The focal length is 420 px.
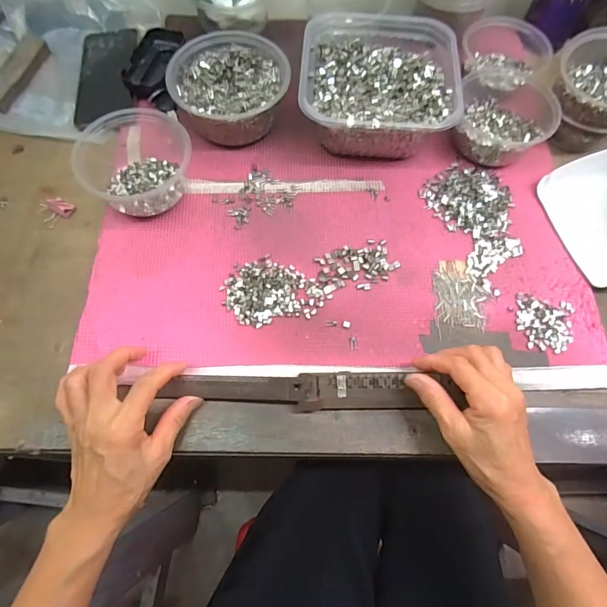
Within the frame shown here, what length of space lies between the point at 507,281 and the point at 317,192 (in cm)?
22.8

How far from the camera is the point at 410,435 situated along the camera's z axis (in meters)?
0.390

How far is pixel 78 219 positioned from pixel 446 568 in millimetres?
595

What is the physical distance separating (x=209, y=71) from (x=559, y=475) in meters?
1.139

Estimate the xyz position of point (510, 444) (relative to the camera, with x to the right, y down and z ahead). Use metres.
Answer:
(0.158, 0.108, 0.319)

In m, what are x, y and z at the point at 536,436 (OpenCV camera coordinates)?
(0.213, 0.122, 0.382)

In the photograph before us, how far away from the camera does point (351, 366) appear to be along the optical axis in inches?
15.76

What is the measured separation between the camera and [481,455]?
326 millimetres

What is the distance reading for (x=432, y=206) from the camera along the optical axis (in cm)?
47.3

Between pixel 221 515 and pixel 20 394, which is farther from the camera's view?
pixel 221 515

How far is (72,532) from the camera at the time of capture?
319 mm

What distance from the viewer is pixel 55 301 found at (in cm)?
43.0

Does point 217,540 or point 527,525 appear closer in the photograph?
point 527,525

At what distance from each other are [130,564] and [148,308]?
1.769 ft

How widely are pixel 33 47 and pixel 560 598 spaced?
32.34 inches

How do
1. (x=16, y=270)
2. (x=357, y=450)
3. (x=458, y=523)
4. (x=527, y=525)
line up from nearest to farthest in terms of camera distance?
(x=527, y=525), (x=357, y=450), (x=16, y=270), (x=458, y=523)

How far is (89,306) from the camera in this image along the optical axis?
42.1 cm

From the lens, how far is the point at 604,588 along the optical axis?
30.5cm

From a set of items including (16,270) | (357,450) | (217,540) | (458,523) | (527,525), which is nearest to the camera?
(527,525)

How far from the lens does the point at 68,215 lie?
18.41 inches

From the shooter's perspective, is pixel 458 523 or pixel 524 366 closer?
pixel 524 366

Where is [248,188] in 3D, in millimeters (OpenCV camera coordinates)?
(-63, -133, 480)

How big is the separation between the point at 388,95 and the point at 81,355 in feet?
1.444
